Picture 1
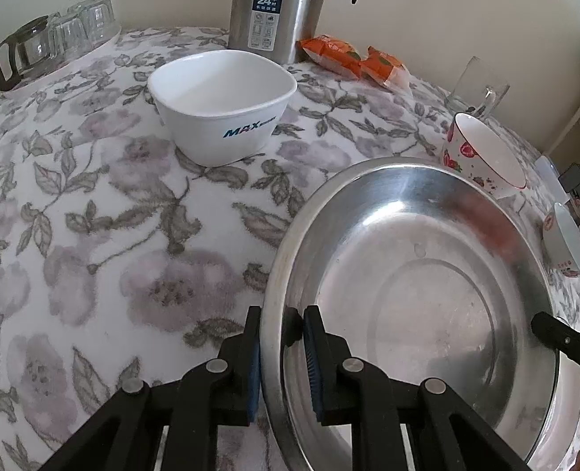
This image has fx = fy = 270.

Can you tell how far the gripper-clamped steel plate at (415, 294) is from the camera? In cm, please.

16.0

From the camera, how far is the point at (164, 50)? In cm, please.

31.7

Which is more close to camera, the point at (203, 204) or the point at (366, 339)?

point at (366, 339)

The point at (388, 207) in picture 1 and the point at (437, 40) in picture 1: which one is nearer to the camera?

point at (388, 207) in picture 1

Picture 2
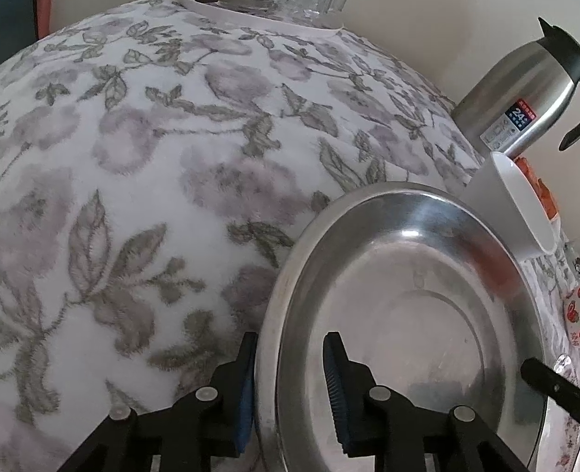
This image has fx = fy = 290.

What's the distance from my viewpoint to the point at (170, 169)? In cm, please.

15.1

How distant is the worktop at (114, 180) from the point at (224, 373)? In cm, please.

12.0

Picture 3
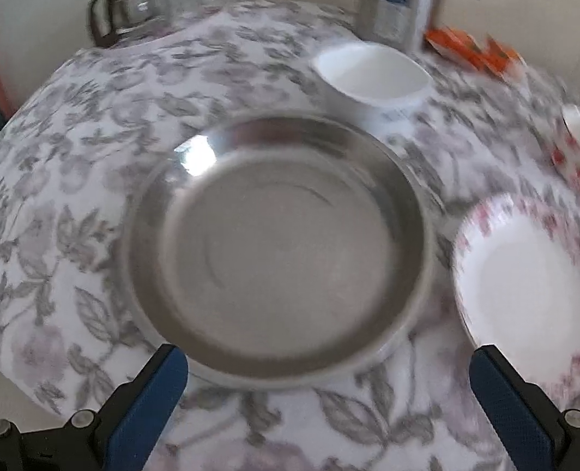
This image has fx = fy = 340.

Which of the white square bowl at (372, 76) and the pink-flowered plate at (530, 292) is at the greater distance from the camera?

white square bowl

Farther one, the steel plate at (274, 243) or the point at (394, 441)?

steel plate at (274, 243)

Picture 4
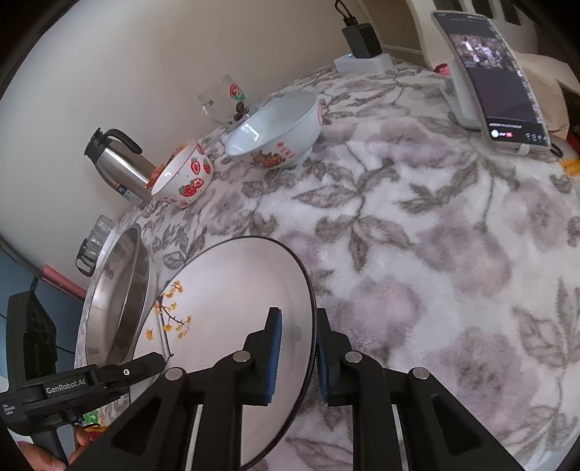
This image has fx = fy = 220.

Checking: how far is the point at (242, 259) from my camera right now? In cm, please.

17.4

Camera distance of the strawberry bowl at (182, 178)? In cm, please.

27.4

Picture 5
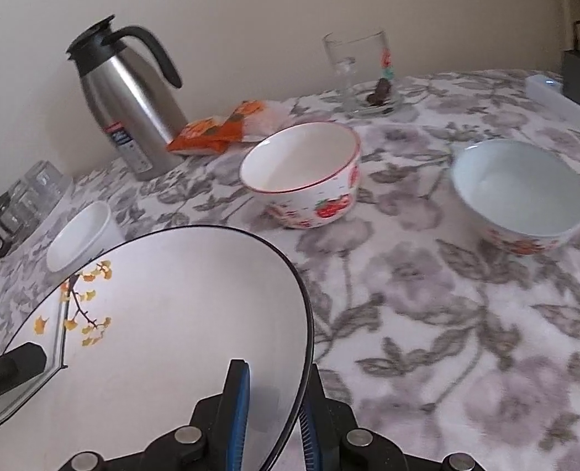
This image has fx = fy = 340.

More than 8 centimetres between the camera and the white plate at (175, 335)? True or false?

True

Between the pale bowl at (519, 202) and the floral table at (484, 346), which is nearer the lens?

floral table

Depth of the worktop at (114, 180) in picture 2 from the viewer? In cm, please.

13.5

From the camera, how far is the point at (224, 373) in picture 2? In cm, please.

8.4

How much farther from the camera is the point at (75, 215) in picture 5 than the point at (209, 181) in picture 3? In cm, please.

26.9

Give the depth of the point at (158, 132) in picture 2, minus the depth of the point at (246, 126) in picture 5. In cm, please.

-29.1

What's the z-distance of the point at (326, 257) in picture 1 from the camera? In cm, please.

15.1

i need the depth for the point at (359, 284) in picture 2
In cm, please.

15.4

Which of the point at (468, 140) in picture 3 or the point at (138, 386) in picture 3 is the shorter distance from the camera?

point at (138, 386) in picture 3

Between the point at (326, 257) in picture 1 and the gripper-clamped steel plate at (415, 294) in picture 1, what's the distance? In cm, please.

6.7

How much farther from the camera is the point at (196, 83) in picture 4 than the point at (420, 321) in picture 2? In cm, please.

25.7

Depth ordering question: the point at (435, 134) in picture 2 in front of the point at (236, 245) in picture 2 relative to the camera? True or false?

False

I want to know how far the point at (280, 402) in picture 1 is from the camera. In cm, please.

8.3

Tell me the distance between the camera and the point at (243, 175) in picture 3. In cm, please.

29.9

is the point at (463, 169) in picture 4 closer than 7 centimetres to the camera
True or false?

False

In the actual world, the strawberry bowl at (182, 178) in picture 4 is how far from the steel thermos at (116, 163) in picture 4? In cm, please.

36.5

